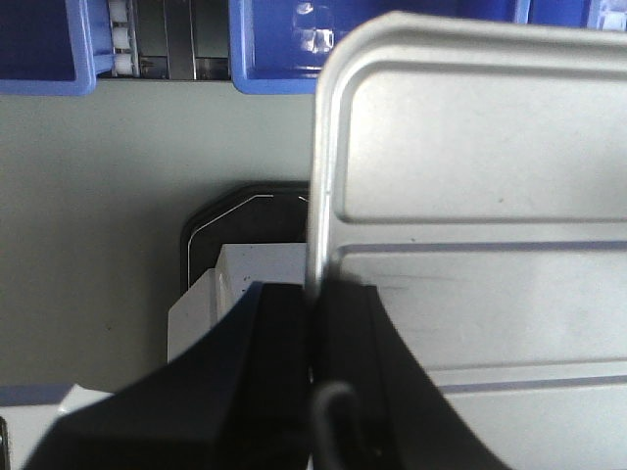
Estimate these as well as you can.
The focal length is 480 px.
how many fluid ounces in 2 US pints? 2 US pints is 32 US fluid ounces.
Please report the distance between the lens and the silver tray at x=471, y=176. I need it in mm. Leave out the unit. 133
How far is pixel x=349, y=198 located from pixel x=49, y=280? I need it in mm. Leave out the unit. 1001
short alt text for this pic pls Gripper over pale and blue trays
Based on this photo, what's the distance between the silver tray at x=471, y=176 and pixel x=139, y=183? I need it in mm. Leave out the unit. 883
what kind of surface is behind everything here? A plain grey, flat surface
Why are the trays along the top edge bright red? They aren't red, the trays along the top edge are blue.
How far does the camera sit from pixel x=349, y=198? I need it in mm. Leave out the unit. 129
